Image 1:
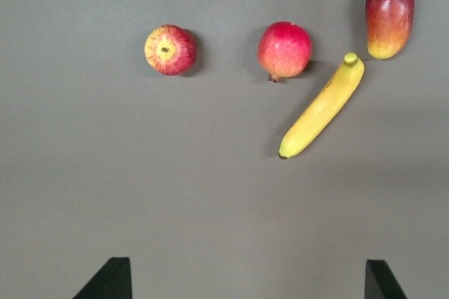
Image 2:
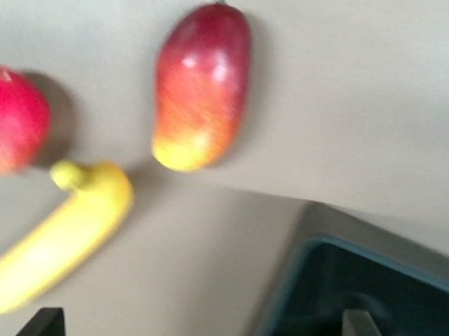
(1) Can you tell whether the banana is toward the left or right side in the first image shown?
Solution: right
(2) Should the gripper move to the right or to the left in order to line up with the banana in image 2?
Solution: left
